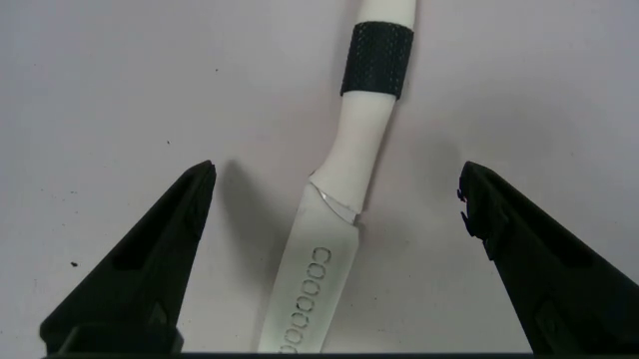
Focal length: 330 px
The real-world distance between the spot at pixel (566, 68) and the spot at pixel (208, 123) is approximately 0.131 meters.
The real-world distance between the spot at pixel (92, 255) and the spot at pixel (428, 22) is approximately 0.156 meters.
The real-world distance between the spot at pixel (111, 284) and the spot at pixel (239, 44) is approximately 0.089 meters.
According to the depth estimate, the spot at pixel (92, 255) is 0.129 meters from the camera.
